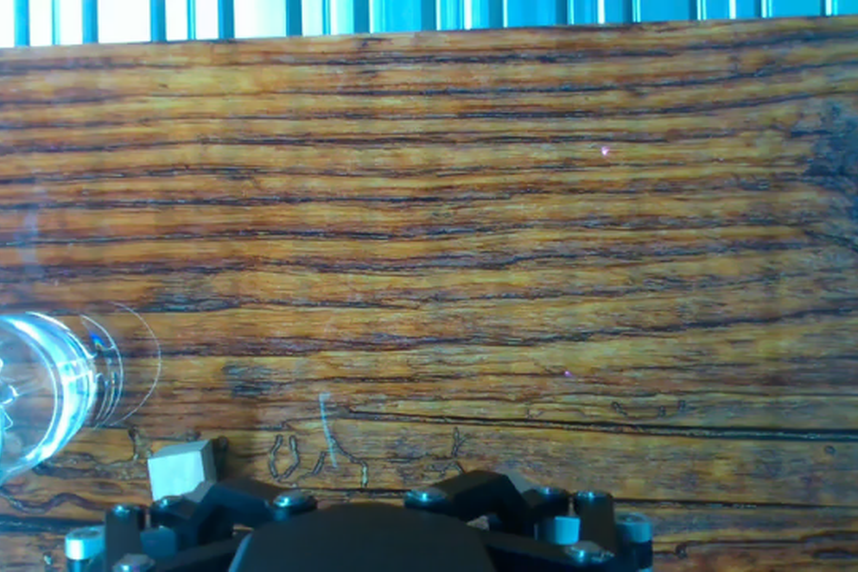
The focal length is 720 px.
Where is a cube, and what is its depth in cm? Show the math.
Pixel: (178, 474)
Edge pixels: (149, 475), (213, 463)
Apparent span = √((213 - 149)² + (475 - 463)²) = 65 px
True span ≈ 3.4 cm
Distance = focal length × true span / apparent span = 720 × 3.4 / 65 = 37.7 cm
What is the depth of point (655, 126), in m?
0.414
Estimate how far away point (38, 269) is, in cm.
41.1
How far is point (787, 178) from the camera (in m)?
0.411
